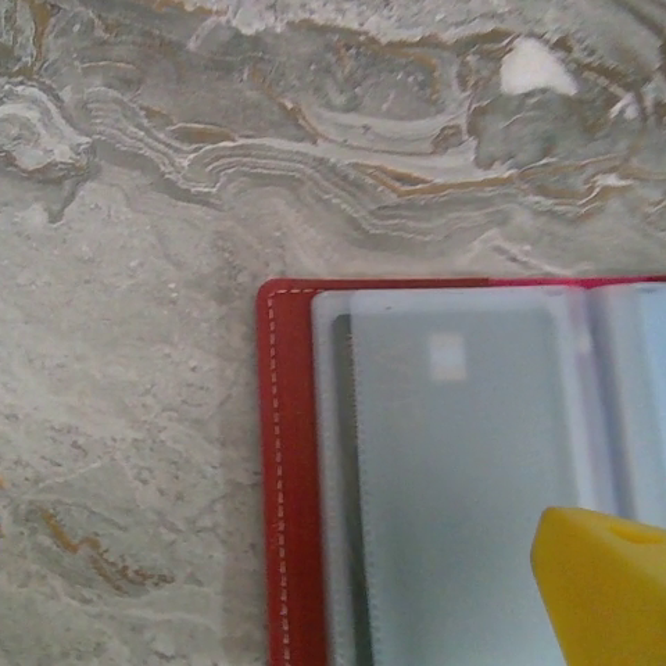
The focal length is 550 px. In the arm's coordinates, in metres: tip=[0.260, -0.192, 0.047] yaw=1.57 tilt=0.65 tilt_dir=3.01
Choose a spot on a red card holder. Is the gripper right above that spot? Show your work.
Red card holder: at (294, 575)
Going straight down, the gripper lands at: (247, 514)
Error right in the picture ≈ 0.011 m
Error up in the picture ≈ -0.014 m
Picture right, in the arm's axes = (cos(yaw), sin(yaw)) = (cos(1.57), sin(1.57)) = (0.001, 1.000)
Picture up, in the arm's axes = (-sin(yaw), cos(yaw)) = (-1.000, 0.001)
Move = error right * picture right + error up * picture up = 0.011 * (0.001, 1.000) + (-0.014) * (-1.000, 0.001) = (0.014, 0.011) m
Goal = tip + move = (0.260, -0.192) + (0.014, 0.011) = (0.274, -0.181) m
Distance to move = sqrt(0.014^2 + 0.011^2) = 0.018 m
Lined up (within 0.02 m)? 0.018 < 0.02, so yes
